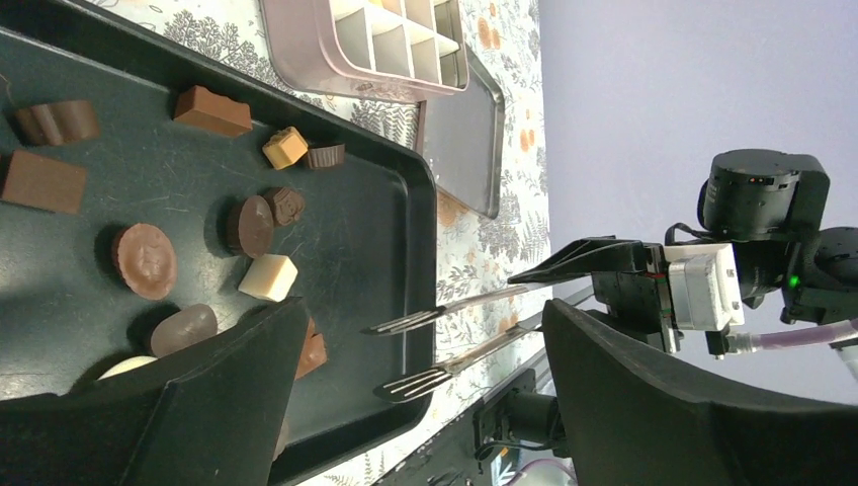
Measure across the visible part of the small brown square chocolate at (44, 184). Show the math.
True size ≈ 2.0 cm
Endpoints: (38, 207), (51, 159)
Size in pixels = √((51 - 38)² + (207 - 159)²) = 50 px
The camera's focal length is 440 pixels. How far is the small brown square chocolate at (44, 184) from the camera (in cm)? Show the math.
Depth = focal length · true size / size in pixels = 440 · 2.0 / 50 = 17.6 cm
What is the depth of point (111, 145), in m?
0.207
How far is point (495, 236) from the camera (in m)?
0.594
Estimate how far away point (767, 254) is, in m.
0.329
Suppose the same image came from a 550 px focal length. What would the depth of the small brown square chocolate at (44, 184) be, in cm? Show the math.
Depth = focal length · true size / size in pixels = 550 · 2.0 / 50 = 22.0 cm
